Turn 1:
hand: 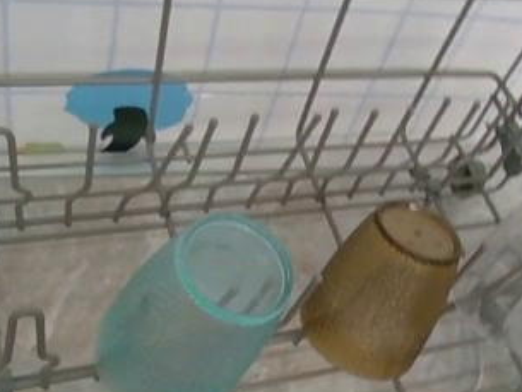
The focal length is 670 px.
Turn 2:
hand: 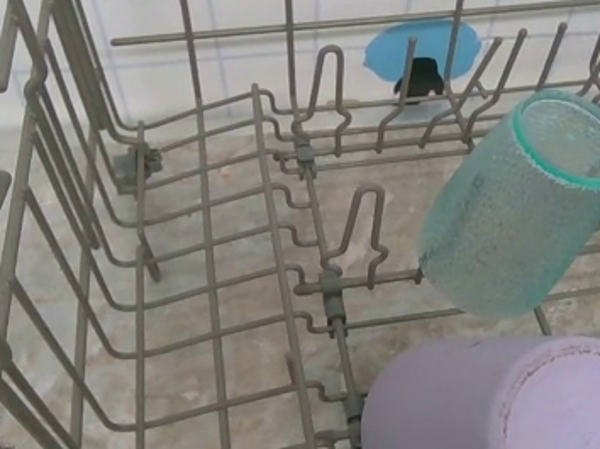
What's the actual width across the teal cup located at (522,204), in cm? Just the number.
6.7

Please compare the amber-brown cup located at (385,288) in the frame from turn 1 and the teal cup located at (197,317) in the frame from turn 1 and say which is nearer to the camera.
teal cup

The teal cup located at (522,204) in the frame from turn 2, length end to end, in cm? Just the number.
11.5

